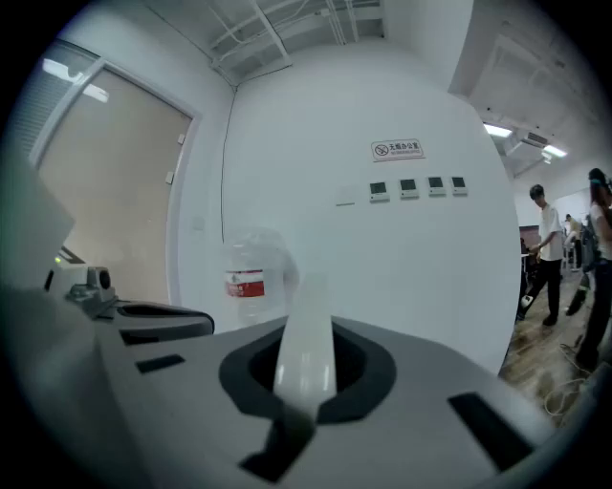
Does the gap between the lens and the spot at (x=402, y=152) exceed 40 inches?
Answer:
No
From this vantage point, how far off is the strap at (x=307, y=352)? Tell me briefly.
Answer:
2.3 inches from the camera.
What's the distance to the spot at (x=218, y=288) from the camera position? Tell me briefly.
Answer:
34.8 inches, roughly.
Give the depth of the spot at (x=430, y=331) relative to the camera. Tell me briefly.
Answer:
18.4 inches or so.
Estimate the camera's range to the spot at (x=296, y=156). Tell me briefly.
Answer:
Somewhere near 29.4 inches.
